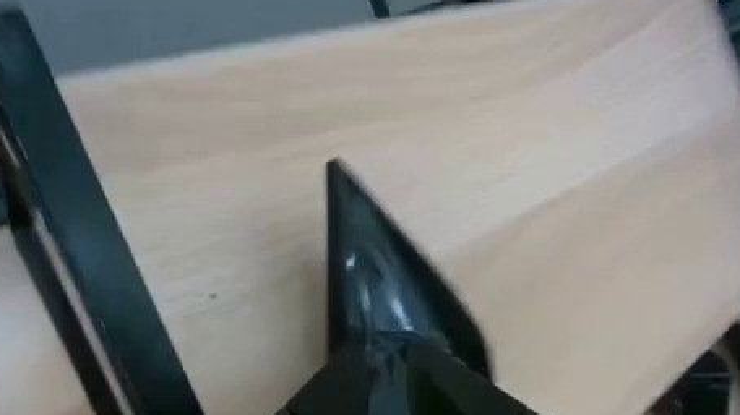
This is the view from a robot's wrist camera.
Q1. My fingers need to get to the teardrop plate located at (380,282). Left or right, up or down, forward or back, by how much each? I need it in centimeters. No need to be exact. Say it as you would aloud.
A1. left by zero centimetres, up by one centimetre and forward by three centimetres

